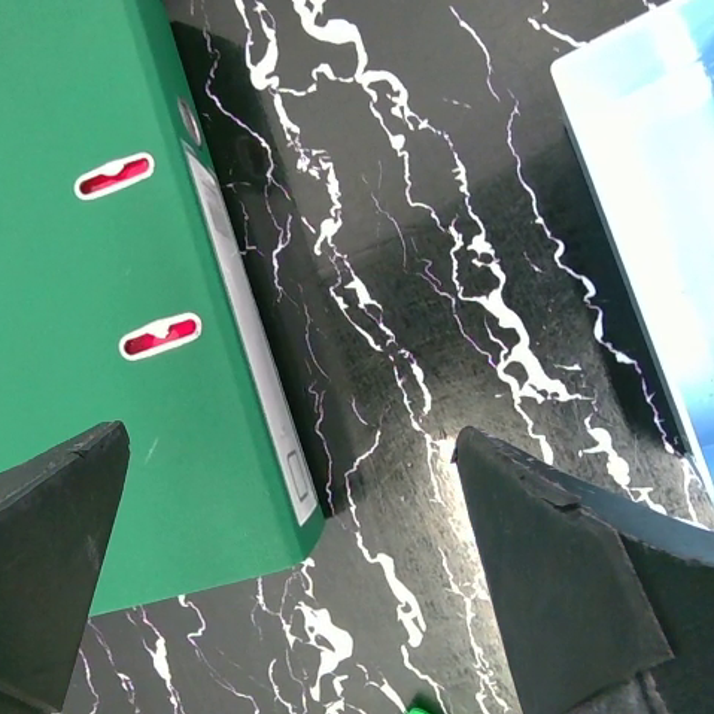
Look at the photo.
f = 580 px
1. If this photo were rotated 180 degrees, would the outer light blue bin near (670,96) end up left of centre?
Yes.
2. If a hook dragged the green binder near (33,282) horizontally until it reached the nearer side edge of the picture, would it move left or right?
Left.
3. If this photo were printed across a two-page spread, which page would the green binder near (33,282) be on, right or left?
Left.
4. Is the claim 'the outer light blue bin near (670,96) is not on the right side of the photo' correct?
No.
